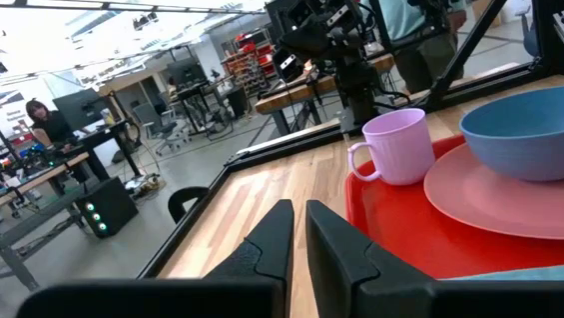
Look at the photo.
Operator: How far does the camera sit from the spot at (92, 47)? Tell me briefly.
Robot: 466 centimetres.
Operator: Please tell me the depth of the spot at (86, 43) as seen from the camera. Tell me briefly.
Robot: 459 centimetres.
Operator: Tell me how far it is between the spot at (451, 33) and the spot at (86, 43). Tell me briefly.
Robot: Roughly 476 centimetres.
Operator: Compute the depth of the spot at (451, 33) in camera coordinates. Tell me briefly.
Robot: The camera is 196 centimetres from the spot at (451, 33).
